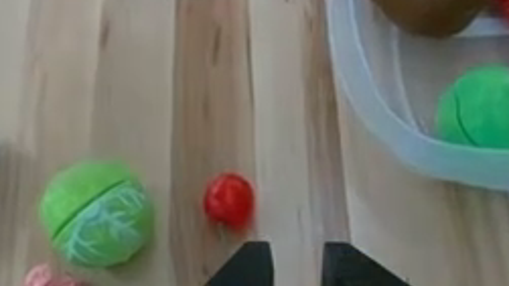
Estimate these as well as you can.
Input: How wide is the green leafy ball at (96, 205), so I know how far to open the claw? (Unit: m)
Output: 0.047 m or so.
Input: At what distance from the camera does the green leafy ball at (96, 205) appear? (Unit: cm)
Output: Roughly 29.2 cm.
